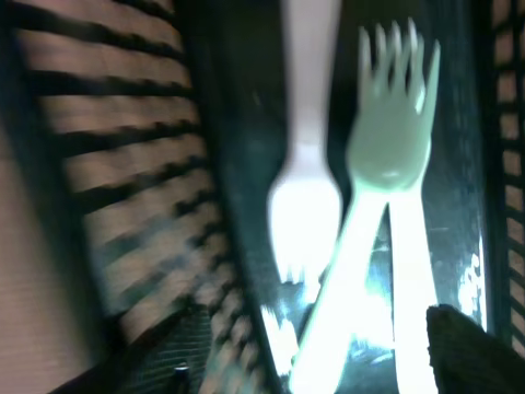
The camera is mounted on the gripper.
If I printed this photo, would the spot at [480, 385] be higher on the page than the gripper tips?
no
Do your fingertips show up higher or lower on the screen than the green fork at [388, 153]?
lower
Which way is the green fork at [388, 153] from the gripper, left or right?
right
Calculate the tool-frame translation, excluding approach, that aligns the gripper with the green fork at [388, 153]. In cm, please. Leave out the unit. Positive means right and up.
(2.8, 2.8)
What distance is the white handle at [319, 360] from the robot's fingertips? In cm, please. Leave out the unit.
7.5
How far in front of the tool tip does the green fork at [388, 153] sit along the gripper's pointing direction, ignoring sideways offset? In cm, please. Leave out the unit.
5.7
